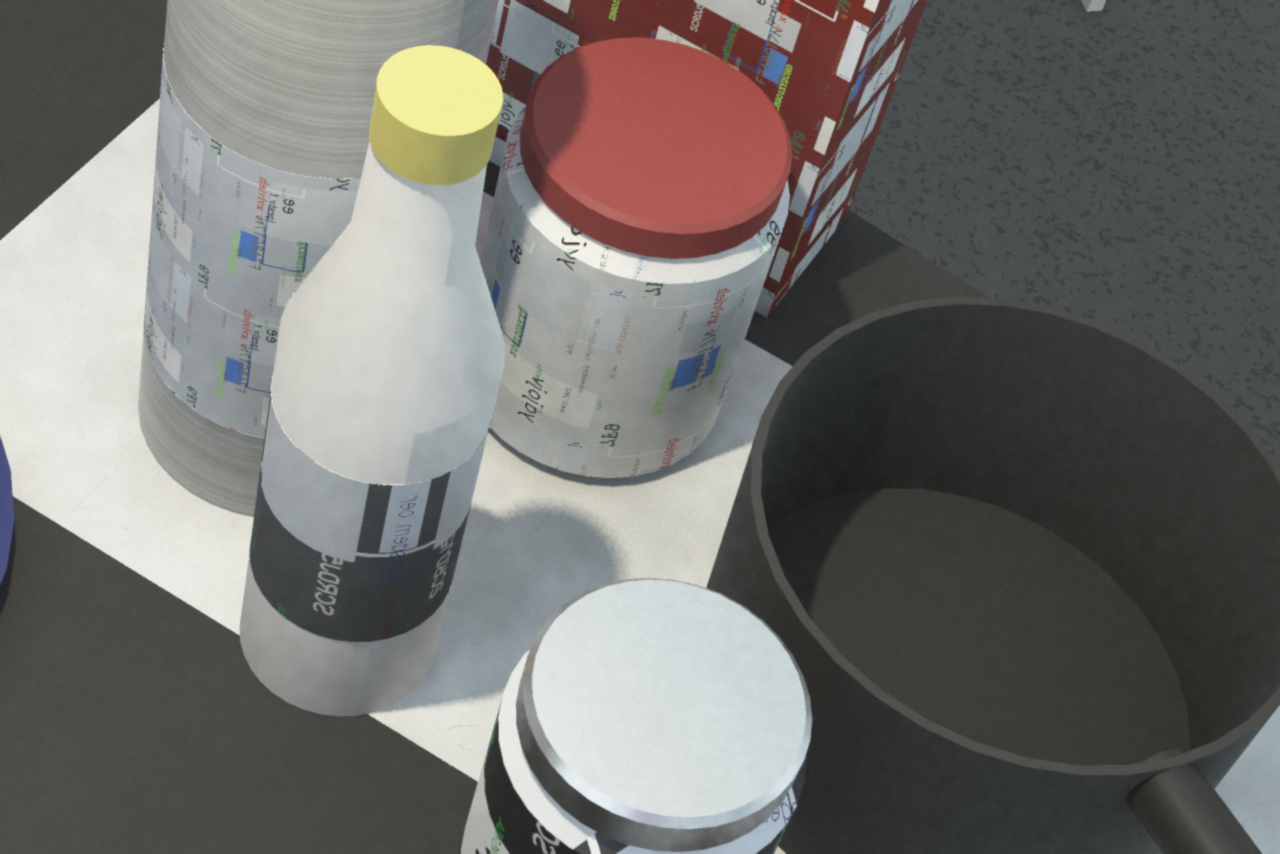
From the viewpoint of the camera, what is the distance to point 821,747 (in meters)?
0.73

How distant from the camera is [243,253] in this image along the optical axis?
72.3 centimetres

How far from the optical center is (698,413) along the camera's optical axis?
837 millimetres

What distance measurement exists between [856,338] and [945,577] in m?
0.10

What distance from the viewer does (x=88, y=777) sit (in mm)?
746

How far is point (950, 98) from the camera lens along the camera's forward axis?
206.6 cm

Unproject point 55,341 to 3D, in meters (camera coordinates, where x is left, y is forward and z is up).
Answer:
(0.189, 0.842, 0.028)

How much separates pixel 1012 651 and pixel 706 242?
175mm

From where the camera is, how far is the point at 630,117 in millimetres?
782

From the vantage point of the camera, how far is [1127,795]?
28.01 inches

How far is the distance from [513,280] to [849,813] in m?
0.19

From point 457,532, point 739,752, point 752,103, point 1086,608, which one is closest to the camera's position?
point 739,752

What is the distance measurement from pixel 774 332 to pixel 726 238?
141 millimetres

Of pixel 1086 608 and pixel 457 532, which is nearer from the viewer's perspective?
pixel 457 532

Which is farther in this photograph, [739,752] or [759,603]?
[759,603]

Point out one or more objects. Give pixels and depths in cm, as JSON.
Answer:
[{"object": "jar", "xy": [645, 731], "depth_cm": 62.0}]

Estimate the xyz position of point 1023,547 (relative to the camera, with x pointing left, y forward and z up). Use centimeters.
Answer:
(-12.7, 86.1, -4.0)

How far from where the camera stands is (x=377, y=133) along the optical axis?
0.62 meters
